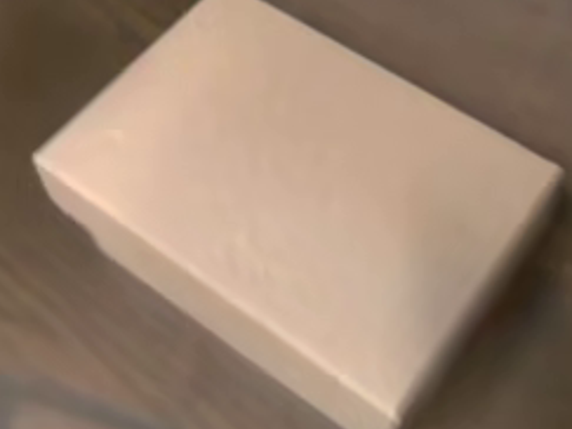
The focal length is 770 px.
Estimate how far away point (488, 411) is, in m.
0.39
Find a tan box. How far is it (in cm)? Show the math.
Pixel: (316, 206)
Endpoints: (123, 76), (474, 314)
Span in pixels = √((474 − 123)² + (314 − 76)²) = 424 px
Actual span ≈ 19.6 cm
Depth = focal length × actual span ÷ span in pixels = 770 × 19.6 ÷ 424 = 35.6 cm
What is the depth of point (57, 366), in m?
0.41
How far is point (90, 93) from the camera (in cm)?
49.3
